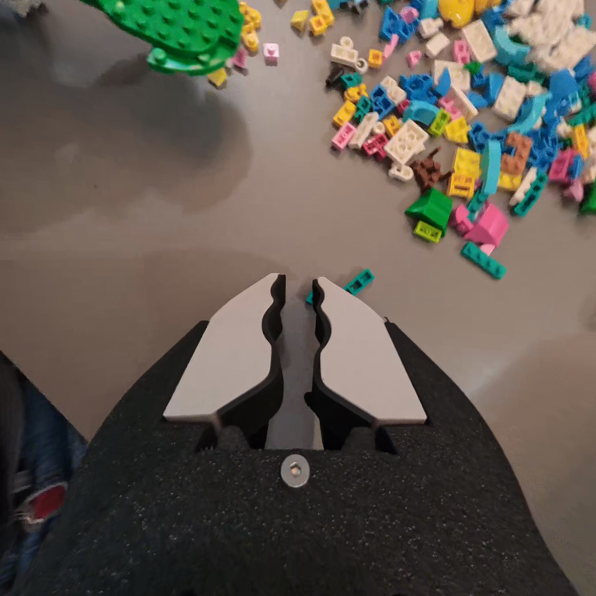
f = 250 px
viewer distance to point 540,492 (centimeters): 16.7
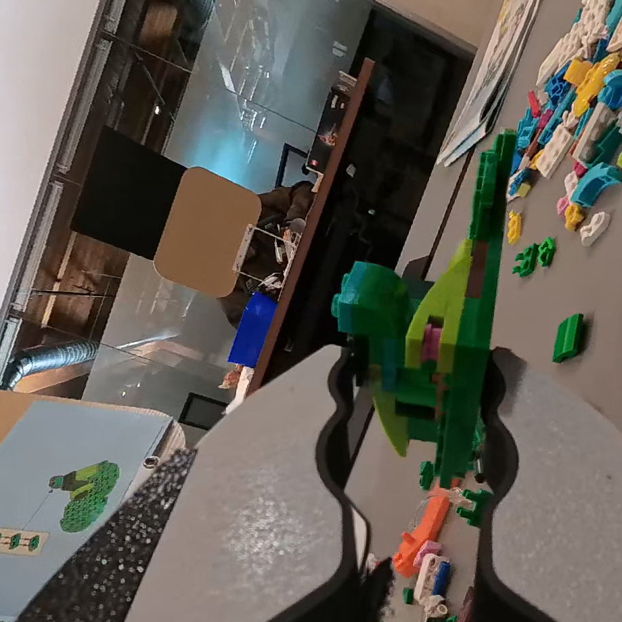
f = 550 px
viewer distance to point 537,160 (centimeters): 31.3
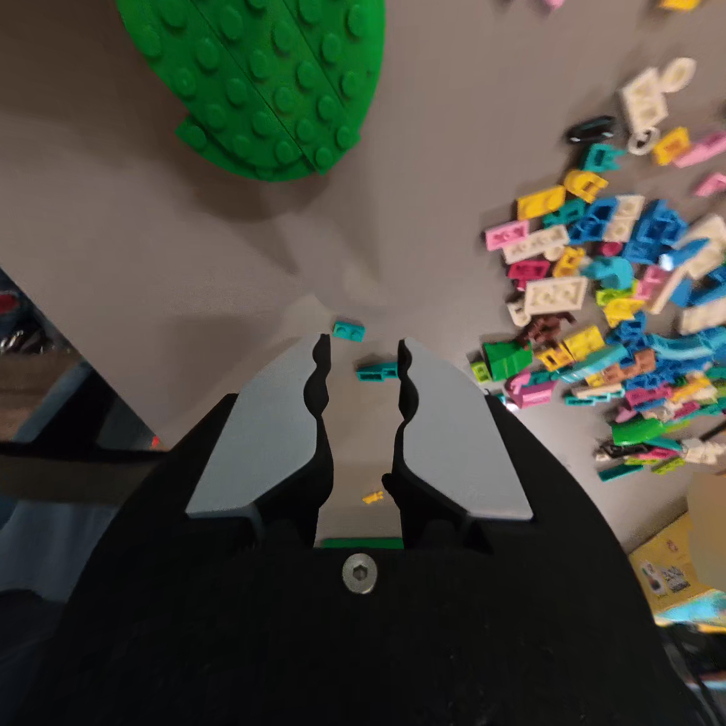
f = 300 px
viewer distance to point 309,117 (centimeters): 8.4
